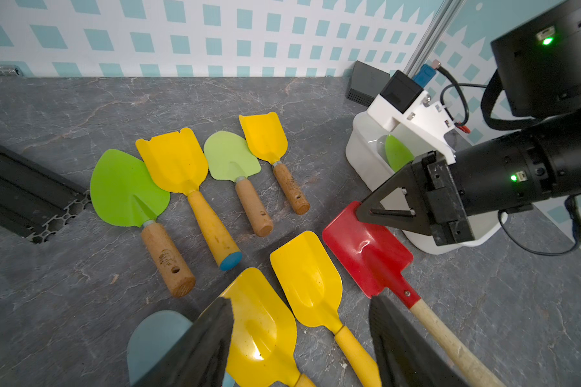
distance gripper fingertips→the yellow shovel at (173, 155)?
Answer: 10.9 in.
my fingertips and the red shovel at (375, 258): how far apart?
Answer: 7.2 in.
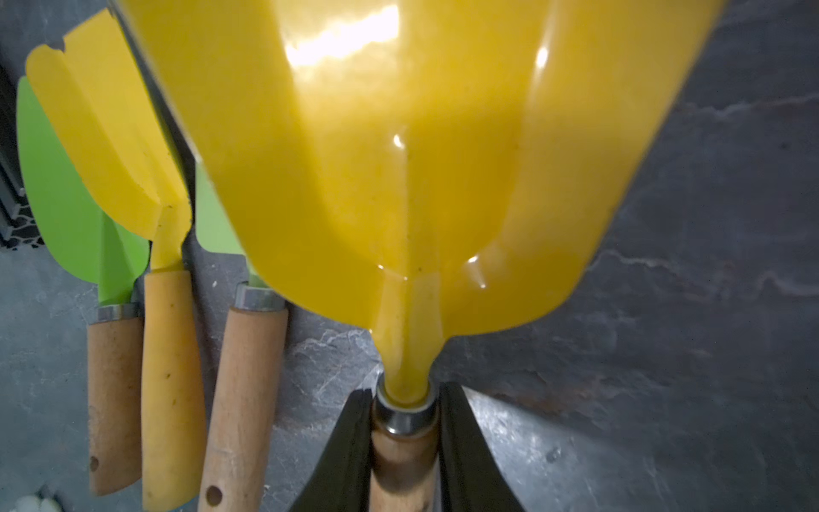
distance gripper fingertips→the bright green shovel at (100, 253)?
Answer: 7.5 in.
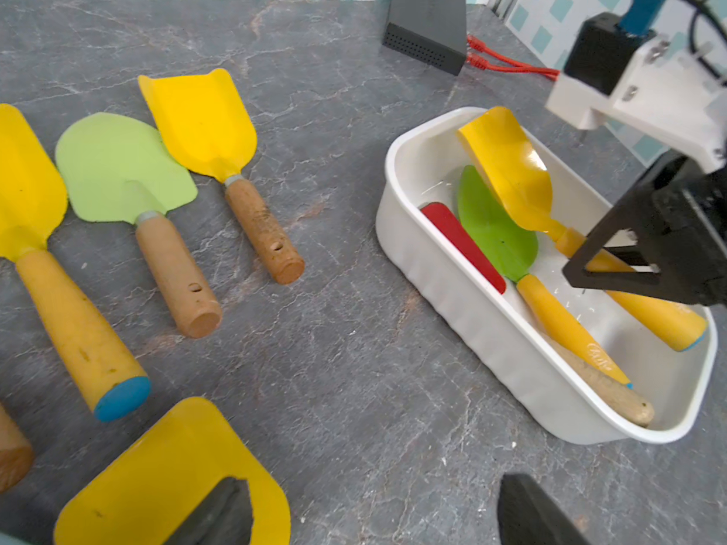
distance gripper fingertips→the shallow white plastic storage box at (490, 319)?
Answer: 6.8 in.
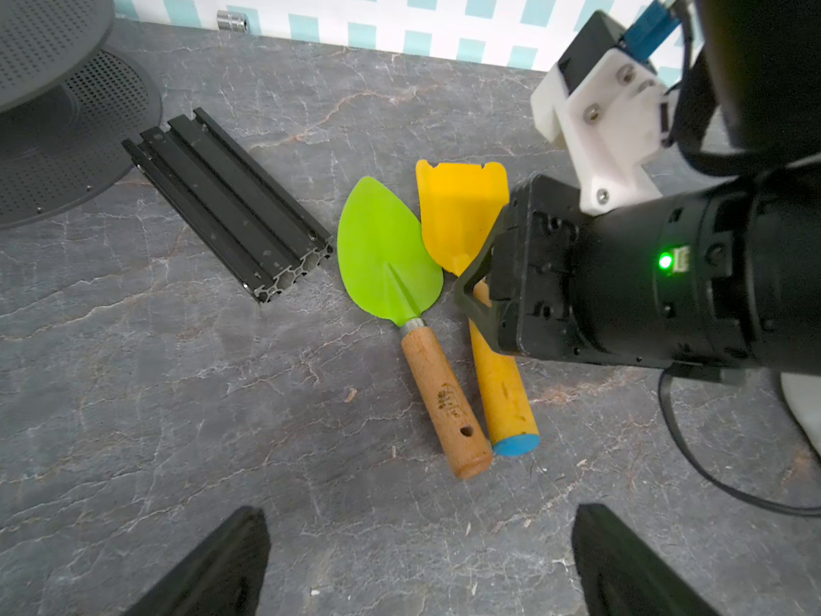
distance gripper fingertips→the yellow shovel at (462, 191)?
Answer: 9.1 in.
